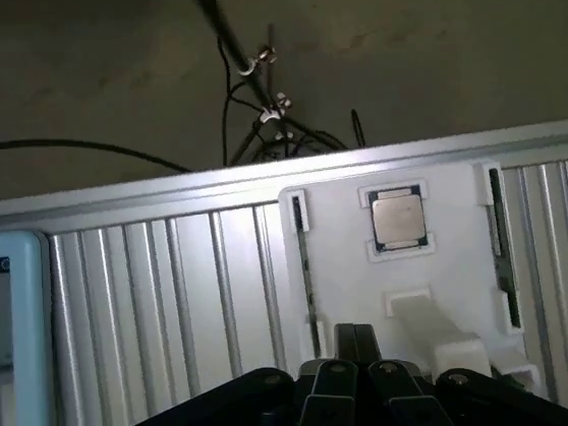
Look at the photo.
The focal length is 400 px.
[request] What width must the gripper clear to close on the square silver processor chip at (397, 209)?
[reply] around 0.044 metres
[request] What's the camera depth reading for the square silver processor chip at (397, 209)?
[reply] around 0.340 metres
